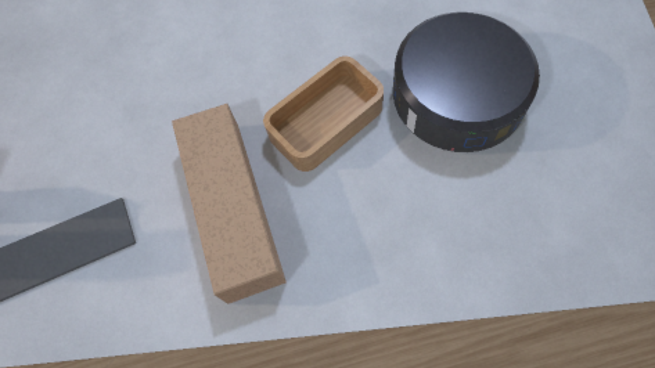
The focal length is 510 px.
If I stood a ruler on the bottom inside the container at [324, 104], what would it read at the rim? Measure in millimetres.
About 17 millimetres
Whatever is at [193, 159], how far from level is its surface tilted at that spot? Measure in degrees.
About 0 degrees
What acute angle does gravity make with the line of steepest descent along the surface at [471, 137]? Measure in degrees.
About 1 degree
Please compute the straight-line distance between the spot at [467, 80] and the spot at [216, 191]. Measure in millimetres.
About 154 millimetres
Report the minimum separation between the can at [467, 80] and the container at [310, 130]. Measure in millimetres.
About 7 millimetres
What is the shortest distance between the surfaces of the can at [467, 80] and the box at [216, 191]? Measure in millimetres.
About 97 millimetres
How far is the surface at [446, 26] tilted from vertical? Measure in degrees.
About 90 degrees
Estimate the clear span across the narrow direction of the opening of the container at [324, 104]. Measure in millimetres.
About 33 millimetres
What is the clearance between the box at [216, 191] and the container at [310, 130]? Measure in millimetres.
About 16 millimetres
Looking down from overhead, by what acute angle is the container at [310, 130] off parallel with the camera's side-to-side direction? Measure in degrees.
About 42 degrees
